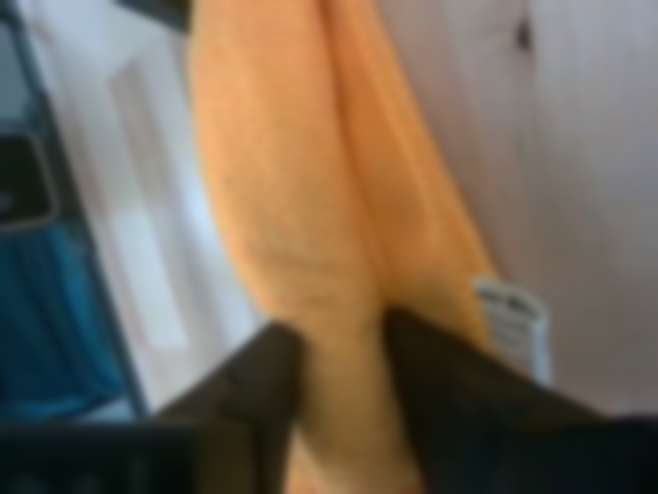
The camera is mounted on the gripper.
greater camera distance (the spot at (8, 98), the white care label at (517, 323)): The spot at (8, 98)
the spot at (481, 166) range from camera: 3 in
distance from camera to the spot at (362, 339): 4 in
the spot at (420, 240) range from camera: 3 in
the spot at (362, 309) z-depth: 4 in
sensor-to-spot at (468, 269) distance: 3 in
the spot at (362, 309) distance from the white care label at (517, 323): 1 in
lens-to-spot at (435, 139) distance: 3 in
